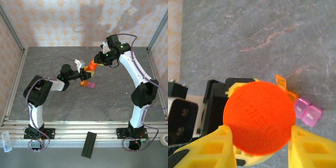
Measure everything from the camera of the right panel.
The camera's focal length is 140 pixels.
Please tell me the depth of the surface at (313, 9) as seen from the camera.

The depth is 27.2 cm.

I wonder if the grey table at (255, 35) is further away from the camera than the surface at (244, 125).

Yep

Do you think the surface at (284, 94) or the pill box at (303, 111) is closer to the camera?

I'd say the surface at (284, 94).

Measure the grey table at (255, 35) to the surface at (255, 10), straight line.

I'd say 6.5 cm.

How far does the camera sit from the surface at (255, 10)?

Maybe 36.2 cm.

